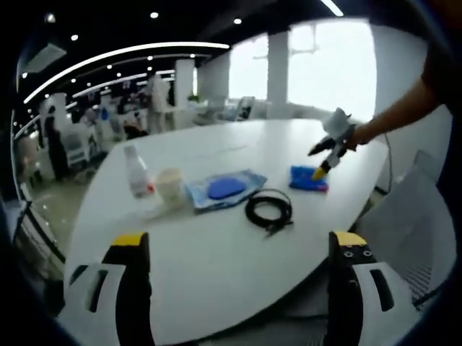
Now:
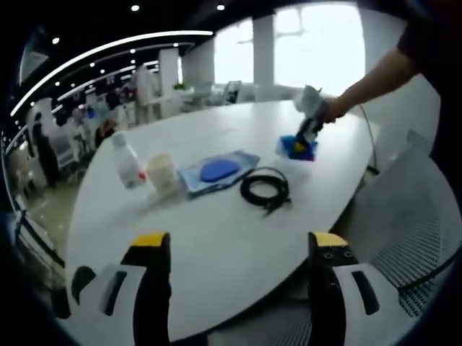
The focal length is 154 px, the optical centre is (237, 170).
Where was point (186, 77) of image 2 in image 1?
[201, 89]
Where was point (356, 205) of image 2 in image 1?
[359, 228]
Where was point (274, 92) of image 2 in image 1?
[286, 110]
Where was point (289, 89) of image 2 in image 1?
[301, 108]
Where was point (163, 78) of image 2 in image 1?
[178, 88]
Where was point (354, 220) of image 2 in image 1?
hidden
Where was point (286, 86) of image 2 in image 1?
[298, 104]
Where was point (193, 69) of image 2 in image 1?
[208, 82]
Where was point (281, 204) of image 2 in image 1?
[283, 226]
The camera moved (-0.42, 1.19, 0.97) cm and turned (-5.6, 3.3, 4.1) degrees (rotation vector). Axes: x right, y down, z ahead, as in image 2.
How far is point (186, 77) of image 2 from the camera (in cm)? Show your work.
Match in image 1: (201, 89)
Lens distortion: too large to triangulate
Depth by eye ≈ 517.2 cm
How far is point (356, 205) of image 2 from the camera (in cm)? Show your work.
Match in image 1: (359, 228)
Lens distortion: too large to triangulate
Depth by eye ≈ 28.0 cm
